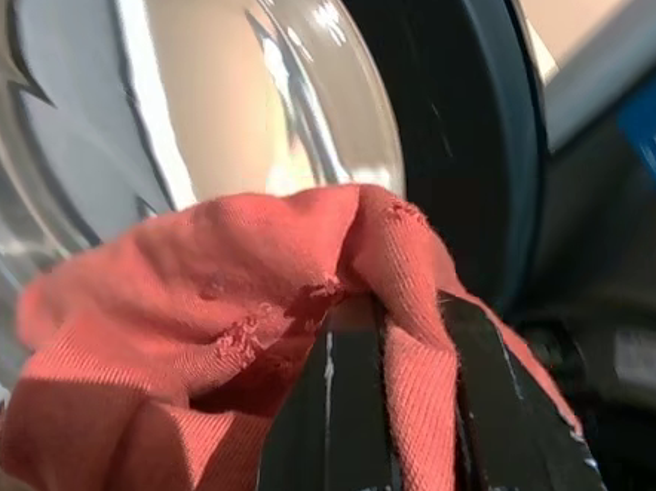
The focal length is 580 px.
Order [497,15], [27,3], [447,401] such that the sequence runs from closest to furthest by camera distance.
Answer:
[447,401] < [497,15] < [27,3]

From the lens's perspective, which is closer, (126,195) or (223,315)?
(223,315)

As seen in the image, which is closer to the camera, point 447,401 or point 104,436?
point 447,401

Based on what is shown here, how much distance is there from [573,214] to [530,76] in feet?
0.31

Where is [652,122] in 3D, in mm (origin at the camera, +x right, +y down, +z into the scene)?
(155, -59, 272)

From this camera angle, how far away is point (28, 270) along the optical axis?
0.33 m

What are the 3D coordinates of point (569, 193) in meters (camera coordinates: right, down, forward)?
(0.130, -0.028, 0.308)

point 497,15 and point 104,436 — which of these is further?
point 497,15

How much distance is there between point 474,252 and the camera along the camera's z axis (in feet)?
0.90

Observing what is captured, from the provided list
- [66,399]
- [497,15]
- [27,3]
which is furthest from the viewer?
[27,3]

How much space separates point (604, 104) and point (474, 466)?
26.7 cm

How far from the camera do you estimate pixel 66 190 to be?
0.34 m

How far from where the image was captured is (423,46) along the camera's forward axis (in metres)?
0.24

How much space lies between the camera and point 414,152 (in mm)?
265

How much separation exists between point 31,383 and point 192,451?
1.40 inches

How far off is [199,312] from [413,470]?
5.9 centimetres

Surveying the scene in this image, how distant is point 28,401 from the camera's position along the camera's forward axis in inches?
4.51

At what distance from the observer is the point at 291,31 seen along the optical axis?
0.868 ft

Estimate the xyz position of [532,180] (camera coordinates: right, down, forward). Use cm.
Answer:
(9.1, -2.9, 25.7)

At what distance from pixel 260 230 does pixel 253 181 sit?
7.43 inches

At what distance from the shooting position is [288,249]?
0.11 meters

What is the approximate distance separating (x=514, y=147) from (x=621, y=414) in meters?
0.15

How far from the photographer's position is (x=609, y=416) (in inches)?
11.68
